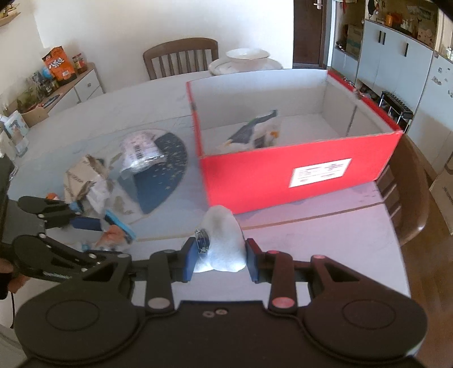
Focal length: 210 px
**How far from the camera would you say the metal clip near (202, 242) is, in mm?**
about 142 mm

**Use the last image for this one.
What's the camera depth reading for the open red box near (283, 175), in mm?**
about 230 mm

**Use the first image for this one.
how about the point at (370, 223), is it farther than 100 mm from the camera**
yes

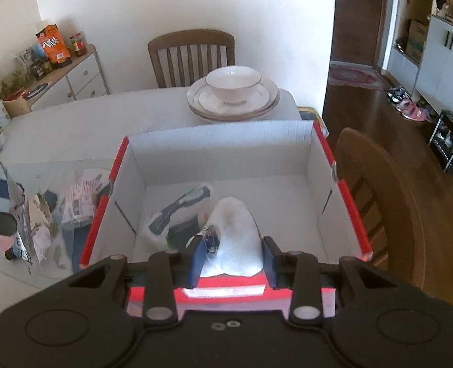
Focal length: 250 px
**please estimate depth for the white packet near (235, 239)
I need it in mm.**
about 137 mm

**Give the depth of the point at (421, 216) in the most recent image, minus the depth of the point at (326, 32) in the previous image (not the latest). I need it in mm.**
-926 mm

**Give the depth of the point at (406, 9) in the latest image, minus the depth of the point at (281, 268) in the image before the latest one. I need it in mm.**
1569 mm

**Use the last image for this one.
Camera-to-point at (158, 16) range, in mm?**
about 1022 mm

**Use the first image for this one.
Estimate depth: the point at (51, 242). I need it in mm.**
about 161 mm

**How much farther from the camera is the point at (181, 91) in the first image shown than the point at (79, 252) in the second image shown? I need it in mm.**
199 mm

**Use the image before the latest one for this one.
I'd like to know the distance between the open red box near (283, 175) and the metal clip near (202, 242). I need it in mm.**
about 132 mm

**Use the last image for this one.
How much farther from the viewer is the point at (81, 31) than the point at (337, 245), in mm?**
about 790 mm

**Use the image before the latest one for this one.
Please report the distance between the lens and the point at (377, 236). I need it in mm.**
about 233 mm

